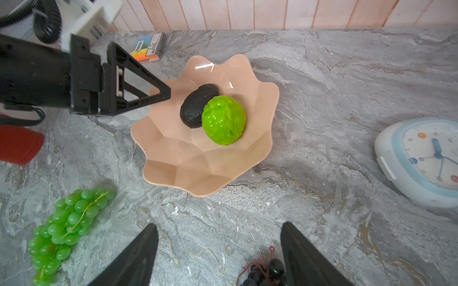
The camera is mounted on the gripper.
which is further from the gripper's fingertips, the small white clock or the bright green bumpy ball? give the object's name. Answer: The small white clock.
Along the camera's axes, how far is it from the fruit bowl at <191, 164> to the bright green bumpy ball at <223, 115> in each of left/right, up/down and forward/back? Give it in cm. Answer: Right by 5.4 cm, up by 7.4 cm, back by 4.1 cm.
